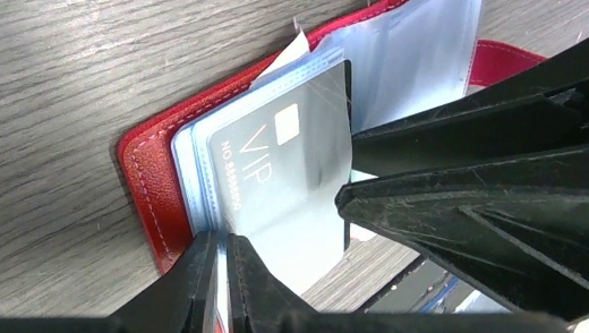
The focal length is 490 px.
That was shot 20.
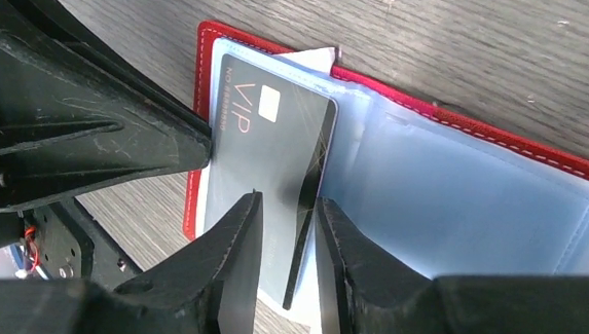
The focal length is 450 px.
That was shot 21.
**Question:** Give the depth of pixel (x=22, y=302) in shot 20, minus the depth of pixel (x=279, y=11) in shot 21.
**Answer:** -37 mm

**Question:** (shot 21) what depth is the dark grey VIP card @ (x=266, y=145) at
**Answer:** 156 mm

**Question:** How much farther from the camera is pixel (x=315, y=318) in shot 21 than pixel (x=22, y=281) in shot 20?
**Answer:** 57 mm

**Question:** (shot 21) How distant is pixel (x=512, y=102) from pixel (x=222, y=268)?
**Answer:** 81 mm

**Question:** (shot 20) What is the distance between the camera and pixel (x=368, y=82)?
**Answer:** 172 mm

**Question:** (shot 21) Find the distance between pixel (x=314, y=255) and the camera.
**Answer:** 156 mm

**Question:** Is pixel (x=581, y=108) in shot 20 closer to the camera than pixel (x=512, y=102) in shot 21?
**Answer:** nope

